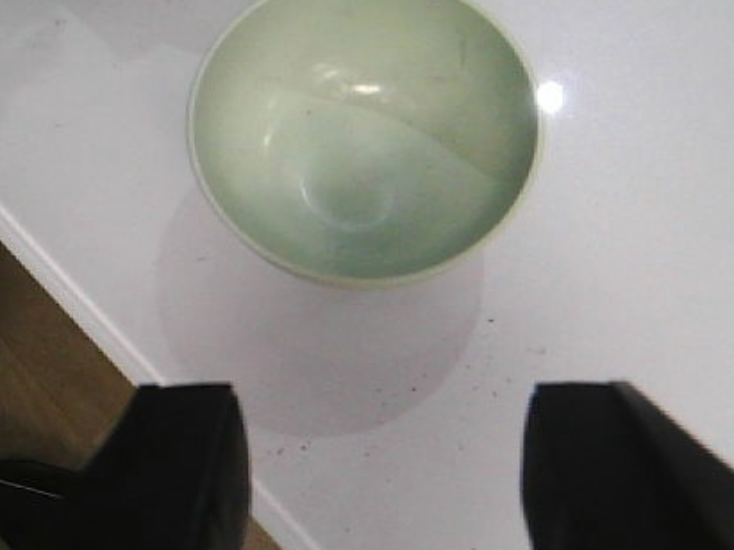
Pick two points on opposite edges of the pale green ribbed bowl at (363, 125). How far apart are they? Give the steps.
Physical size ≈ 12.6 cm
Edges: (249, 12), (480, 243)
Apparent size = √((480 - 249)² + (243 - 12)²) = 327 px
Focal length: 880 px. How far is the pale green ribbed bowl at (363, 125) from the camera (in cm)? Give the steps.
Distance from the camera = focal length × physical size / apparent size = 880 × 12.6 / 327 = 33.9 cm
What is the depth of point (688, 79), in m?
0.411
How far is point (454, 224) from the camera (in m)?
0.352
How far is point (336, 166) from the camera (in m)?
0.370
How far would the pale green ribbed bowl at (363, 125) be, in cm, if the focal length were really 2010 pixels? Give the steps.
Distance from the camera = focal length × physical size / apparent size = 2010 × 12.6 / 327 = 77.4 cm
